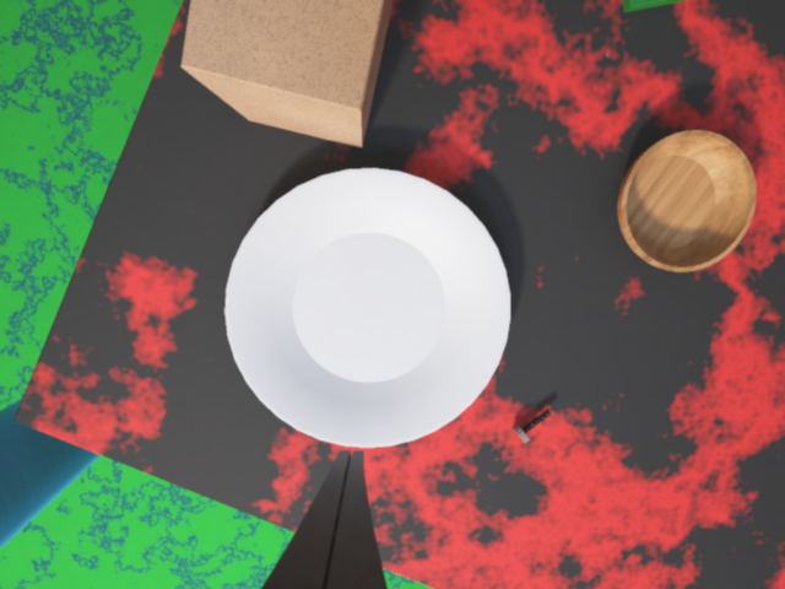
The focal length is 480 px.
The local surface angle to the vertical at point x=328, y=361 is 89 degrees.
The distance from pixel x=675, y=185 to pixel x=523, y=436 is 20.3 cm.
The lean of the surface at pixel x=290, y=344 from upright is 67 degrees.
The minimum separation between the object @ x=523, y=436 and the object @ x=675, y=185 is 12.3 cm.
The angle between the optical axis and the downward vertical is 11 degrees.
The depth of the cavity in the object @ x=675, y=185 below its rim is 1.9 cm.
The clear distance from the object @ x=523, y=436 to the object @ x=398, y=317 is 4.5 cm.
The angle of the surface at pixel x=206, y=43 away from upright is 90 degrees.
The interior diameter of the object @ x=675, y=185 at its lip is 8.4 cm.
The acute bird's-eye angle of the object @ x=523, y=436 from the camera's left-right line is 38 degrees.
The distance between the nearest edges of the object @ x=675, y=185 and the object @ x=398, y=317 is 8.1 cm.
